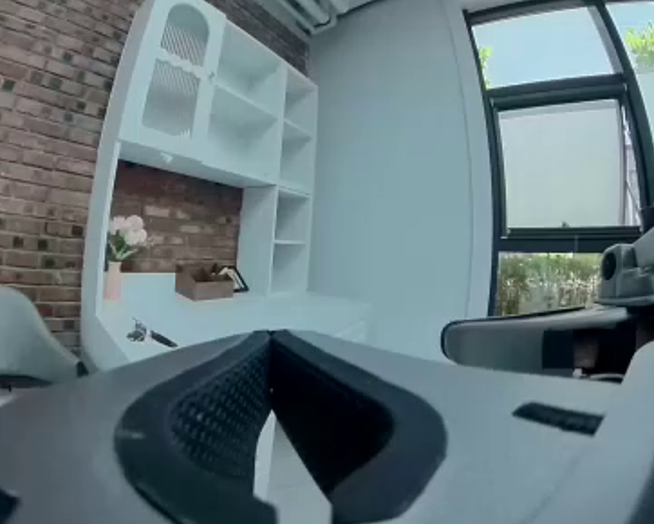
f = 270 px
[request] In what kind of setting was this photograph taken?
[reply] It was taken indoors, in a room with a built-in desk, shelves and a large window.
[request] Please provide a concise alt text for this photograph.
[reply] A gripper's dark fingers are seen in front of a white desk and shelving unit in a room with a brick wall.
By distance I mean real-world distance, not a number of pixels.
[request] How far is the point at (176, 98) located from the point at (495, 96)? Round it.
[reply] Approximately 171 centimetres
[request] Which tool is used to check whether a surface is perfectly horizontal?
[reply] A spirit level
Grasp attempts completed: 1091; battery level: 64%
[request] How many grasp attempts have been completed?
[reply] 1091 attempts
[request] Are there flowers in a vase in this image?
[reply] Yes, there are pale flowers in a vase.
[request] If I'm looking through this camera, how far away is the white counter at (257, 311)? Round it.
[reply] Approximately 97 centimetres
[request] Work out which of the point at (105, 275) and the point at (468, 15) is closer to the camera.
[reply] The point at (105, 275)
